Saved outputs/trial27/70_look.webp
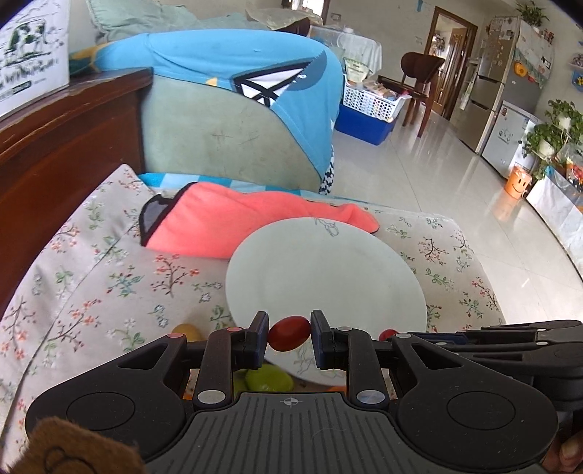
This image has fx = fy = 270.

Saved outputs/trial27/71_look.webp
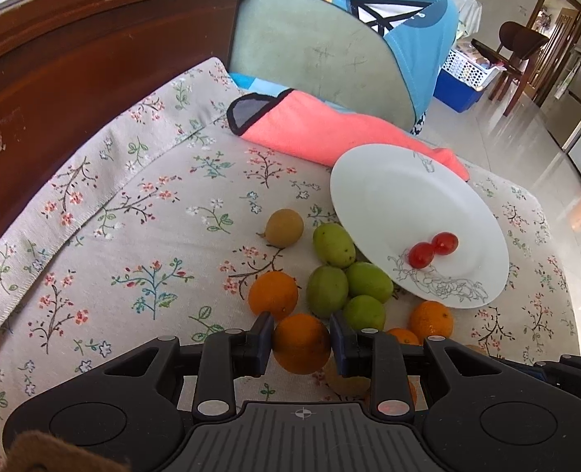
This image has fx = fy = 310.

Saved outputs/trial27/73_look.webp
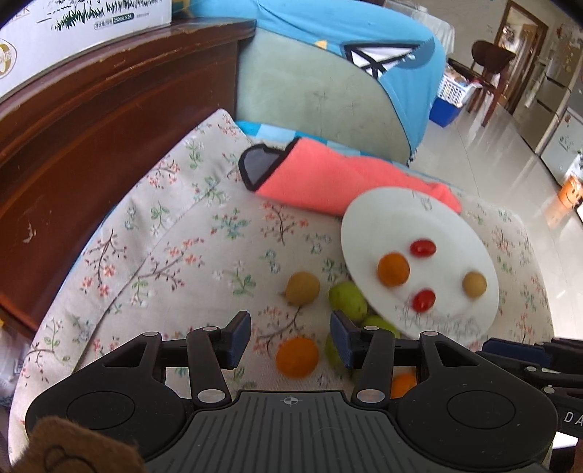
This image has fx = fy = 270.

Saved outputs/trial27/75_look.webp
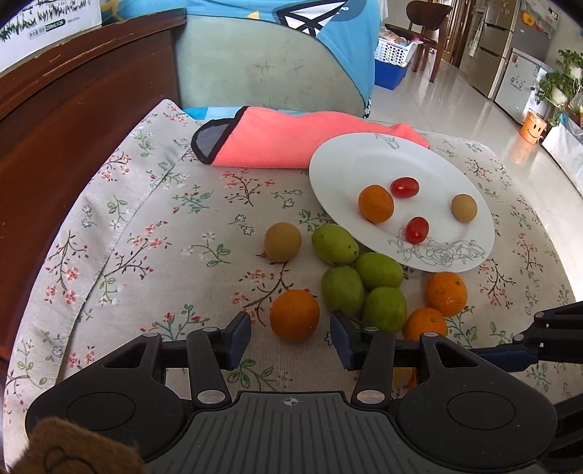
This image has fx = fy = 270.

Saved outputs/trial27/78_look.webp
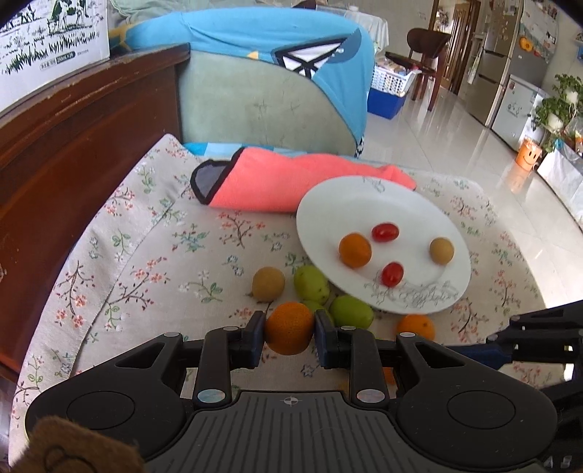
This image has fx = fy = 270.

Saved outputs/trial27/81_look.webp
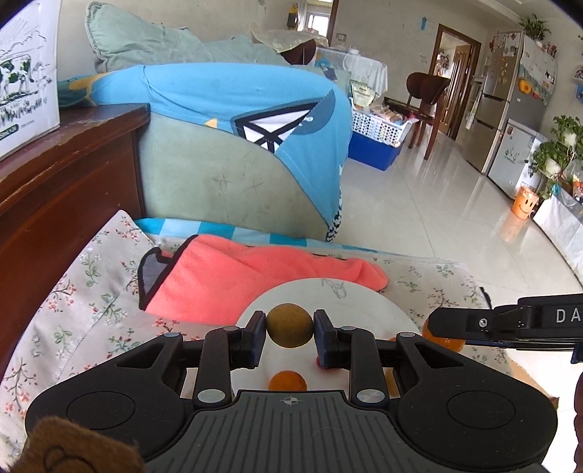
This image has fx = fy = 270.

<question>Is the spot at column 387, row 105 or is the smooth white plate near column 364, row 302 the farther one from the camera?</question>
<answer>The spot at column 387, row 105 is the more distant one.</answer>
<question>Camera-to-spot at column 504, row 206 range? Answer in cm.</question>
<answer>Close to 177.1 cm.</answer>
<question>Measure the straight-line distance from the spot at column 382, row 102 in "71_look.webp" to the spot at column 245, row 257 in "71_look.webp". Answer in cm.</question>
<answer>It's about 33.9 cm.</answer>
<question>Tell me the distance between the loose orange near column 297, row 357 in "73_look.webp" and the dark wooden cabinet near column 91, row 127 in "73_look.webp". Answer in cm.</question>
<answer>Somewhere around 24.8 cm.</answer>
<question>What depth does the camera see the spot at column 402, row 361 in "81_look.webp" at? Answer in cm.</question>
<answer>Close to 8.2 cm.</answer>
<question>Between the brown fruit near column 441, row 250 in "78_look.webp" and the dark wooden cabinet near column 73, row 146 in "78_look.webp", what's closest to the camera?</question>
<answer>Should be the dark wooden cabinet.</answer>
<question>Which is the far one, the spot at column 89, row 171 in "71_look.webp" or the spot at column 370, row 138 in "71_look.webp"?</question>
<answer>I'd go with the spot at column 370, row 138 in "71_look.webp".</answer>
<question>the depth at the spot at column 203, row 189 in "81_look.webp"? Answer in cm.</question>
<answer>About 39.4 cm.</answer>
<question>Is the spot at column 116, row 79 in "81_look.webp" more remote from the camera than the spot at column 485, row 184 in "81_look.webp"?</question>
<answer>no</answer>
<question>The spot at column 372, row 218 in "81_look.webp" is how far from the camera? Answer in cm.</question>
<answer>About 116.8 cm from the camera.</answer>
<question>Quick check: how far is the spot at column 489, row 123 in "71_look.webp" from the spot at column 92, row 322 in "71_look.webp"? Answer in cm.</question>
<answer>About 215.6 cm apart.</answer>
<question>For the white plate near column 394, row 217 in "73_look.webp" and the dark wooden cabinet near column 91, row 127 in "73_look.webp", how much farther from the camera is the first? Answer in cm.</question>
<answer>13.6 cm behind.</answer>
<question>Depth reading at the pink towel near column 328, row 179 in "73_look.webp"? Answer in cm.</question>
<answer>That's 30.2 cm.</answer>
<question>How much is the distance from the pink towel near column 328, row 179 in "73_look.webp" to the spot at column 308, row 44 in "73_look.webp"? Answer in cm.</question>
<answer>Roughly 22.3 cm.</answer>
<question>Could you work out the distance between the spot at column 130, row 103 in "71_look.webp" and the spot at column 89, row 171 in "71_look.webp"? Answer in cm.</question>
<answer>Estimated: 10.2 cm.</answer>
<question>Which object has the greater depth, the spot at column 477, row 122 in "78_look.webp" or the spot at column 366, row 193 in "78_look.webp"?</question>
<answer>The spot at column 477, row 122 in "78_look.webp" is farther.</answer>
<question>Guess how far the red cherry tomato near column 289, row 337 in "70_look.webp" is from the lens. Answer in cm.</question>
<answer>13.3 cm.</answer>
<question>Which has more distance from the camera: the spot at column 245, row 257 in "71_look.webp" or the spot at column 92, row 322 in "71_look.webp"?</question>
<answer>It would be the spot at column 245, row 257 in "71_look.webp".</answer>
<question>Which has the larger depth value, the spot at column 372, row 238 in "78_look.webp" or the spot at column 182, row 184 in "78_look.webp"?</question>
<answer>Farther: the spot at column 182, row 184 in "78_look.webp"</answer>
